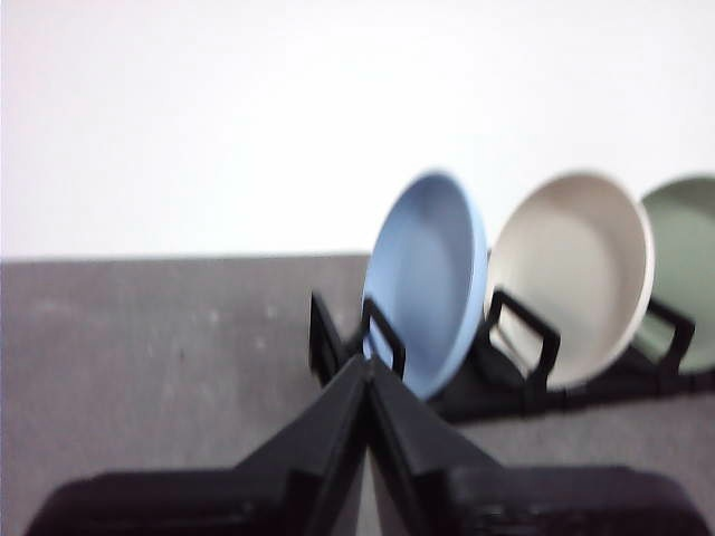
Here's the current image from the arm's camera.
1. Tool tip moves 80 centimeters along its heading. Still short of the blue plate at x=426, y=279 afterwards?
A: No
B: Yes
A
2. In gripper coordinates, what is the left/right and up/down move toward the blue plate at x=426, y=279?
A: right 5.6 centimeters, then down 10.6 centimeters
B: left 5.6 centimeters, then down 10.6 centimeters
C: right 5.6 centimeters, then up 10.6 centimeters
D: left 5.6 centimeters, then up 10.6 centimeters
A
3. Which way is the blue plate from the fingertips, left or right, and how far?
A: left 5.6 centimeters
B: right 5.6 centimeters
B
